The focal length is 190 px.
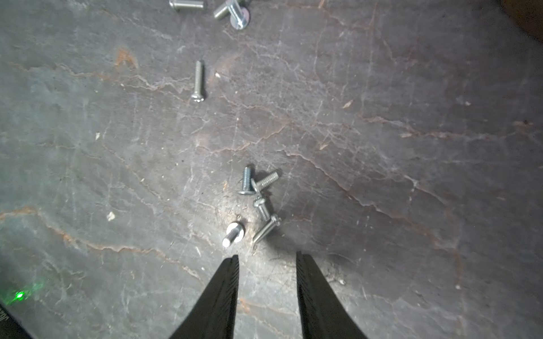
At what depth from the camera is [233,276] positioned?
0.300 feet

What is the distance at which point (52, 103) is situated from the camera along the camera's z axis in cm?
15.4

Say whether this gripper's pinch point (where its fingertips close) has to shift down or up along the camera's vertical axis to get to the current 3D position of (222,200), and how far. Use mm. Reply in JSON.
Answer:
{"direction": "up", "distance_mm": 28}

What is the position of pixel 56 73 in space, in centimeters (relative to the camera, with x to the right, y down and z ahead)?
(-16.8, -6.7, 15.1)

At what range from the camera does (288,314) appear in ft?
0.395

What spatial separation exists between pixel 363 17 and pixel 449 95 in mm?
57

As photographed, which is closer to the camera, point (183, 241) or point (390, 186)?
point (390, 186)

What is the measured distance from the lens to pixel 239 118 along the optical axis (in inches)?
4.68

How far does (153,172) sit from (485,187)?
7.62 inches

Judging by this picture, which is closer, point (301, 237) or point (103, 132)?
point (301, 237)

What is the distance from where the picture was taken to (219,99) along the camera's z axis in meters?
0.121

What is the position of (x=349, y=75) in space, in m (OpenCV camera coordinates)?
(0.044, -0.045, 0.103)

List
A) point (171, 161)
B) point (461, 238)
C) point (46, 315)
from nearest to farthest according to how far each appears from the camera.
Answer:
point (461, 238) < point (171, 161) < point (46, 315)

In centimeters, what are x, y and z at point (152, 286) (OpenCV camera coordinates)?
(-8.6, 8.6, 14.2)

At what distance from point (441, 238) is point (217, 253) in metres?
0.129

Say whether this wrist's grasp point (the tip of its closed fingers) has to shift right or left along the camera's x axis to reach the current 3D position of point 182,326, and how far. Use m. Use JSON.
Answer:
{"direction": "left", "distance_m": 0.027}

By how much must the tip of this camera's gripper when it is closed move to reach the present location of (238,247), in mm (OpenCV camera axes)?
(-20, 1, 30)

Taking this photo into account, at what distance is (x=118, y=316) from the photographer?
0.500 ft

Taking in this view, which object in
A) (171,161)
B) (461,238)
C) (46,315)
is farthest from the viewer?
(46,315)

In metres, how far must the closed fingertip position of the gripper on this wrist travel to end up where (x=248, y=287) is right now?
0.041

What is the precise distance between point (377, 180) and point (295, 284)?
0.076 meters

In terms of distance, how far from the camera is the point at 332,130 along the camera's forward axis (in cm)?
10.7

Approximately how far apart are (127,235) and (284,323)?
0.127 metres

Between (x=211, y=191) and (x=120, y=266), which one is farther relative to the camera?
(x=120, y=266)

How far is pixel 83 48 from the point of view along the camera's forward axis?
143 mm

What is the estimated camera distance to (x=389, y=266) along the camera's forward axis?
0.105 metres
